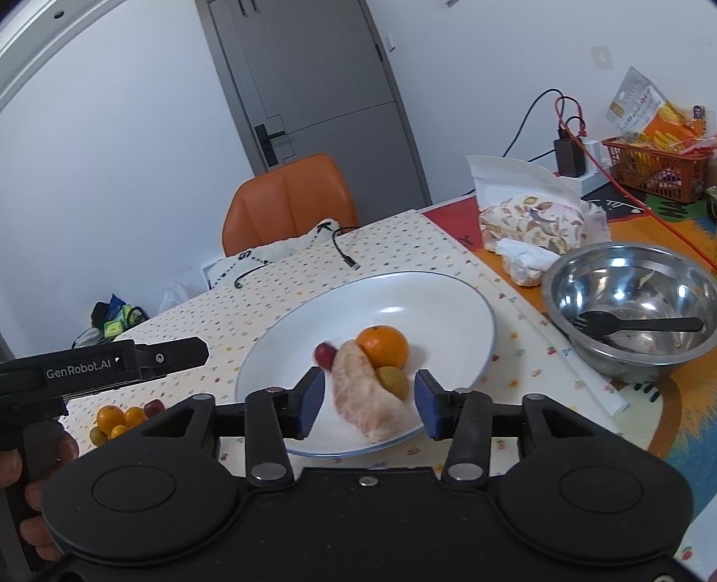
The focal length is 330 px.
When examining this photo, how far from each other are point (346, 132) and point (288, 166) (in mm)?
765

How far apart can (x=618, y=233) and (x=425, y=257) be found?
10.29 inches

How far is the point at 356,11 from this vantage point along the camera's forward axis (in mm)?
1342

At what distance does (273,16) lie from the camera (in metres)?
1.262

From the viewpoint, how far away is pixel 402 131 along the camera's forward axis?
168.8 centimetres

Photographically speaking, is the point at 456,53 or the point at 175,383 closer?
the point at 175,383

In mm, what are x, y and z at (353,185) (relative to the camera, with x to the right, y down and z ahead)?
(-84, -602, 1759)

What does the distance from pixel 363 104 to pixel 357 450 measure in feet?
5.913

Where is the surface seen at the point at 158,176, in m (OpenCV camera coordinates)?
(-1.151, -0.654, 1.487)

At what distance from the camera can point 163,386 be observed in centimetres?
35.2

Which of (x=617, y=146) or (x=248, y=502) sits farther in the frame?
(x=617, y=146)

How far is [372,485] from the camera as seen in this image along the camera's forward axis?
0.054 metres

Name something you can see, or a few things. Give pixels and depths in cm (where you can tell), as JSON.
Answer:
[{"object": "pale peeled fruit wedge", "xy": [368, 394], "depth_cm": 20.8}, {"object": "steel bowl", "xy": [628, 313], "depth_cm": 20.4}, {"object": "green kiwi", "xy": [392, 381], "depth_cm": 21.7}, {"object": "red basket", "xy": [649, 165]}, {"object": "small red fruit", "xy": [324, 353], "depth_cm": 27.4}, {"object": "white plate", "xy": [439, 305], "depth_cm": 28.5}]

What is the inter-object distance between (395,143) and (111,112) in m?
1.667

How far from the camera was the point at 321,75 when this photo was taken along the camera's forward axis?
1.475m

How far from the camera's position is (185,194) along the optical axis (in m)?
1.571

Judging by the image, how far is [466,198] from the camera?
609 millimetres

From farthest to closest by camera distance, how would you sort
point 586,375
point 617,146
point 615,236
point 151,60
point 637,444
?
point 151,60
point 617,146
point 615,236
point 586,375
point 637,444
